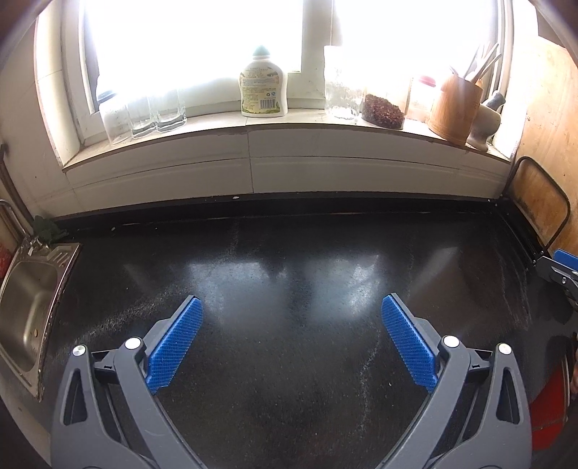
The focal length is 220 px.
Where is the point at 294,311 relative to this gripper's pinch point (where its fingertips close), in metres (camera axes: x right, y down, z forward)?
(0.007, 0.070, 0.156)

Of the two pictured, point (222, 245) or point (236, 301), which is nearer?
point (236, 301)

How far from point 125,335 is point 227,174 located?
316mm

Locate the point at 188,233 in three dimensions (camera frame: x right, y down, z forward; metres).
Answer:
(-0.190, 0.000, 0.381)

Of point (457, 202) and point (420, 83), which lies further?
point (457, 202)

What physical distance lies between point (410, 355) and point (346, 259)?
27.7 cm

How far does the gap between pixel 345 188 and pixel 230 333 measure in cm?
31.7

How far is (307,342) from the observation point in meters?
0.256

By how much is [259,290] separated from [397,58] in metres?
0.454

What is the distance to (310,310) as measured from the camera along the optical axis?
0.945 feet

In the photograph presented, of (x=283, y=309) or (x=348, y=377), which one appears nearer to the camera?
(x=348, y=377)

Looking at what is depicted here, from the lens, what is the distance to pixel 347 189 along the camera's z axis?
16.03 inches

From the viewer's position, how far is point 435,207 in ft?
1.419

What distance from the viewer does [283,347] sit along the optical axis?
9.89 inches

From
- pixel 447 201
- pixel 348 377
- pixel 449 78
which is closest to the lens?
pixel 348 377

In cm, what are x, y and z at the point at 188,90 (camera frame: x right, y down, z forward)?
(-18.6, -26.3, 31.2)

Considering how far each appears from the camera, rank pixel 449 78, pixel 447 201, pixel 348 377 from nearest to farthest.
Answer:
pixel 348 377
pixel 449 78
pixel 447 201

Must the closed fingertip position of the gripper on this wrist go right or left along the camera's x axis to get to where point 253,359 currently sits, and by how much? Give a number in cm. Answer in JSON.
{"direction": "left", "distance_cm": 4.5}

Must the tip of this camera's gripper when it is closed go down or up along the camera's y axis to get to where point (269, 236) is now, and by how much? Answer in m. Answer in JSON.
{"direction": "up", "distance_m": 0.030}

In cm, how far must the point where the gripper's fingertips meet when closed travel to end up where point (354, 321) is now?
18.8

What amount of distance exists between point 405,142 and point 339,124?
13.1 centimetres

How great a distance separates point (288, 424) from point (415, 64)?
1.905 ft

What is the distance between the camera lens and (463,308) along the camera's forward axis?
27.4 cm

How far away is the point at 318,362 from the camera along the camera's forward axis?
0.238 m

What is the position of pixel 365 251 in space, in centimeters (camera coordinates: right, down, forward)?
(12.8, 3.0, 36.0)

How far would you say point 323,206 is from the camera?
0.411 metres

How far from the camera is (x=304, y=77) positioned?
1.043ft
